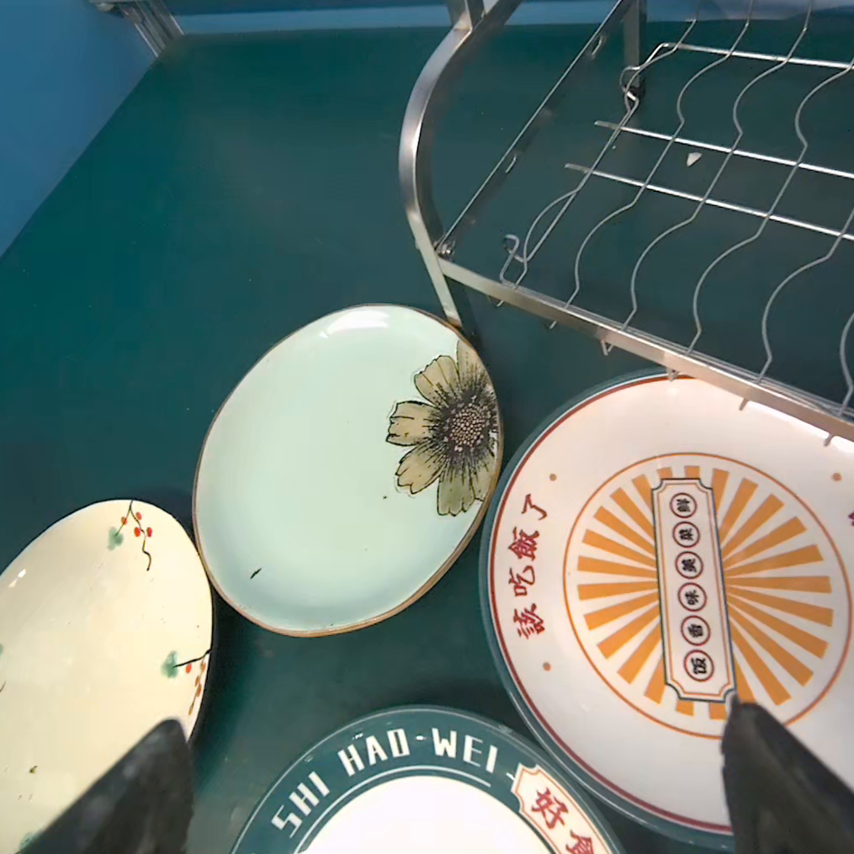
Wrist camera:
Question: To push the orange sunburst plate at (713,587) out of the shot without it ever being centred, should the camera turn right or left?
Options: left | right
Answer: left

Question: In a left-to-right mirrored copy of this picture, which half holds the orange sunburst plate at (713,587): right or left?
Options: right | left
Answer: left

